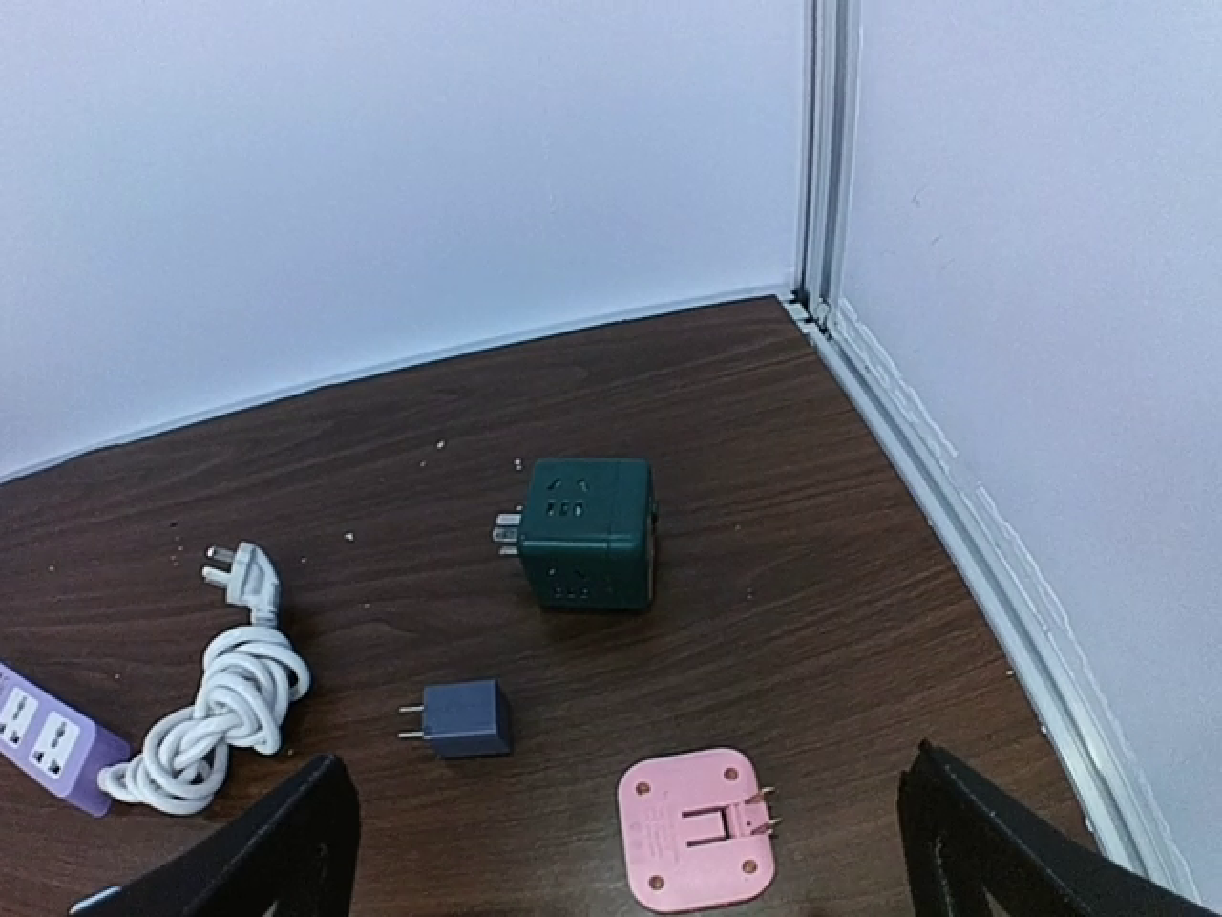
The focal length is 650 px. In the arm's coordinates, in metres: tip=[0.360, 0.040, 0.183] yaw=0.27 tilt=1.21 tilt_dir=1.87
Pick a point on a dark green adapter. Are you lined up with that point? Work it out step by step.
Dark green adapter: at (583, 530)
Going straight down, the gripper lands at: (676, 902)
Error right in the picture ≈ -0.031 m
Error up in the picture ≈ 0.152 m
Picture right, in the arm's axes = (cos(yaw), sin(yaw)) = (cos(0.27), sin(0.27)) = (0.964, 0.267)
Picture up, in the arm's axes = (-sin(yaw), cos(yaw)) = (-0.267, 0.964)
Move = error right × picture right + error up × picture up = -0.031 × (0.964, 0.267) + 0.152 × (-0.267, 0.964) = (-0.070, 0.138) m
Target = tip + move = (0.360, 0.040) + (-0.070, 0.138) = (0.290, 0.178) m
Distance to move = √((-0.070)² + 0.138²) = 0.155 m
Lined up (within 0.02 m)? 0.155 ≥ 0.02, so no
